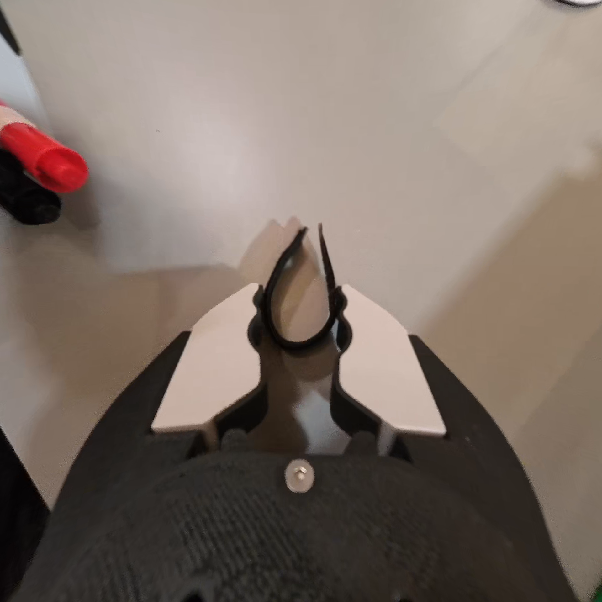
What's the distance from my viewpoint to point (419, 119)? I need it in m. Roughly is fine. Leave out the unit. 0.17
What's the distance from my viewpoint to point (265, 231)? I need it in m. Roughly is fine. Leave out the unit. 0.16
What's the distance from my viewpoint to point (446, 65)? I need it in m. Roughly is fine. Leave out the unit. 0.18
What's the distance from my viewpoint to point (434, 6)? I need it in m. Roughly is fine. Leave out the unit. 0.19
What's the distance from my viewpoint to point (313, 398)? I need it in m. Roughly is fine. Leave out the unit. 0.14
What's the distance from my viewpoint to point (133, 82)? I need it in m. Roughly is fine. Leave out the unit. 0.18
